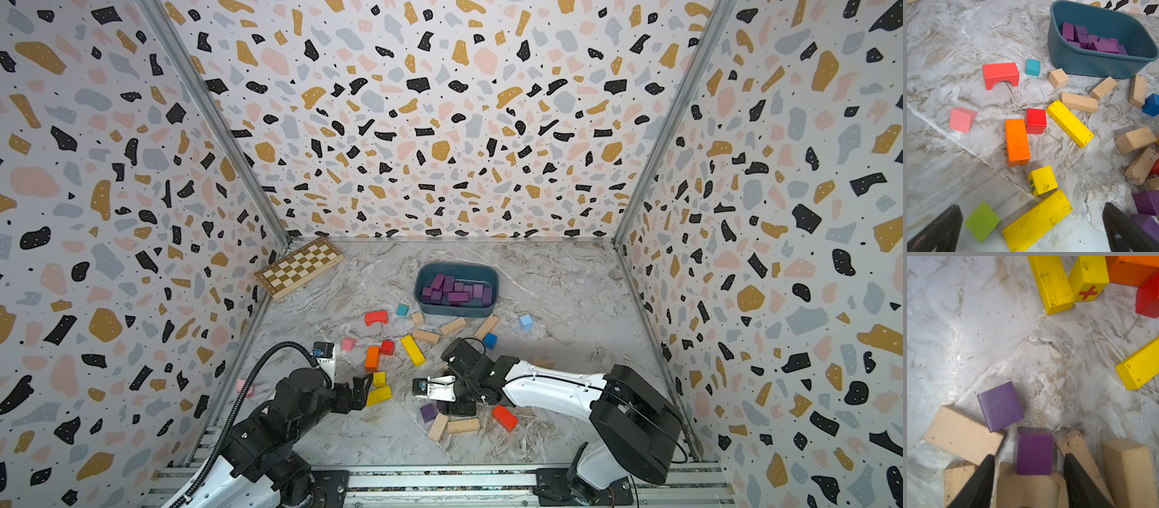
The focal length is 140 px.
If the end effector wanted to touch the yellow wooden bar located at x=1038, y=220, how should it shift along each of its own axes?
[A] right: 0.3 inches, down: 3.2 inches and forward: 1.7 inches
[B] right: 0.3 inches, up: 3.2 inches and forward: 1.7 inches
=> [A]
